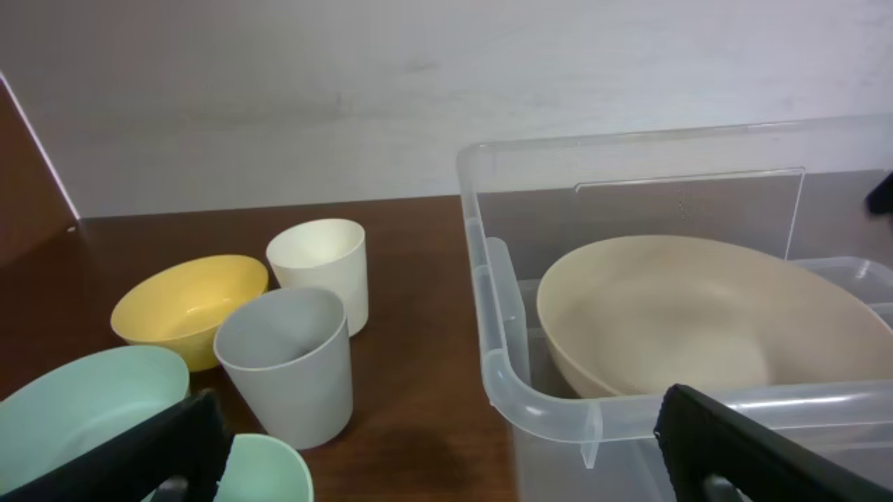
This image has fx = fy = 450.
(1) I wonder which is closer to the gripper fingertips, the yellow bowl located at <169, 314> or the cup located at <317, 251>. Reply in plain English.
Solution: When the yellow bowl and the cup located at <317, 251> are compared by distance to the fingertips, the closer is the cup.
